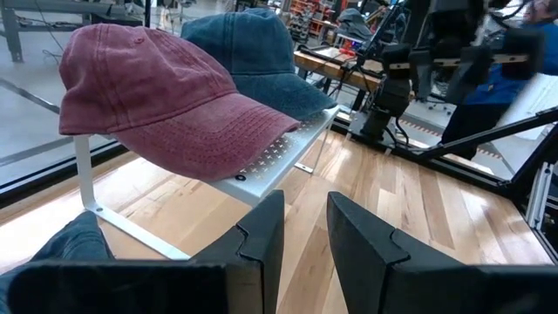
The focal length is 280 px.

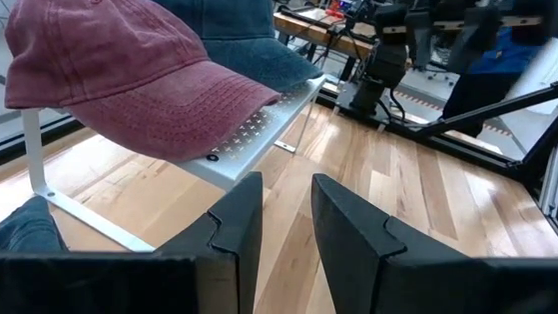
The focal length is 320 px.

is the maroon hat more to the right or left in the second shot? Left.
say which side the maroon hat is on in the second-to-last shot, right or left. Left.
